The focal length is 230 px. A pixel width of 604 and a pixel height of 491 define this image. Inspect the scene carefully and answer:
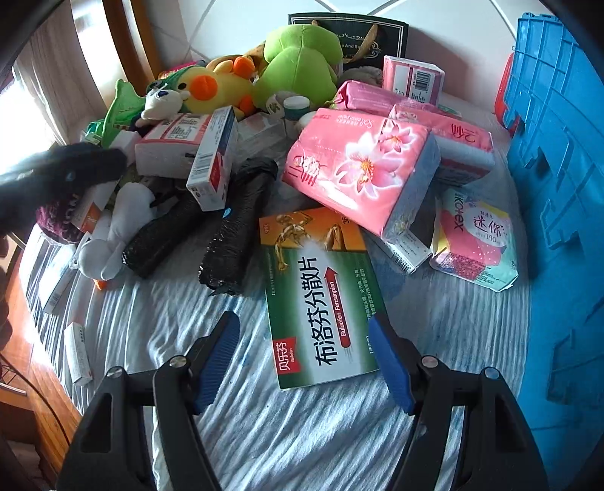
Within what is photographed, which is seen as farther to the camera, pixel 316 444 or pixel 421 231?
pixel 421 231

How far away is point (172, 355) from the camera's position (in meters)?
0.162

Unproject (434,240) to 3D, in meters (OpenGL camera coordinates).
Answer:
(0.113, 0.013, -0.175)

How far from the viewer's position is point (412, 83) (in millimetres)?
231

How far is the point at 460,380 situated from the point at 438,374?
1.3 centimetres

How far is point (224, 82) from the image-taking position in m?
0.282

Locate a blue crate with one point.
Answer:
(559, 189)

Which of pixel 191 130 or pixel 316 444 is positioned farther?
pixel 191 130

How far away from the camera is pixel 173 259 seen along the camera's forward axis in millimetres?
211

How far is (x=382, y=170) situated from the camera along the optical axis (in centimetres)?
13.9

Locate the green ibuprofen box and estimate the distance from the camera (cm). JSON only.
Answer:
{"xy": [321, 302], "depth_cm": 16.3}

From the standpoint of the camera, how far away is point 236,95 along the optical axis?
31.1 cm

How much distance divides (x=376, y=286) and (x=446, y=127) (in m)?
0.168

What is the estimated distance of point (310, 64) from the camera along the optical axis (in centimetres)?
25.1

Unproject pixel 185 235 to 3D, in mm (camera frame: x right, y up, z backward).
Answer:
(-117, 20, -214)

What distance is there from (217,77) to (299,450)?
18.32 inches

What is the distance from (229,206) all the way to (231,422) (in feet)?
0.604

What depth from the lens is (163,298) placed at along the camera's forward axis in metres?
0.191

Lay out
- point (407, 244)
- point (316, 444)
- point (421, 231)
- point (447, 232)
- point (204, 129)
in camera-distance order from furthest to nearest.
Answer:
point (204, 129) > point (421, 231) > point (407, 244) > point (447, 232) > point (316, 444)
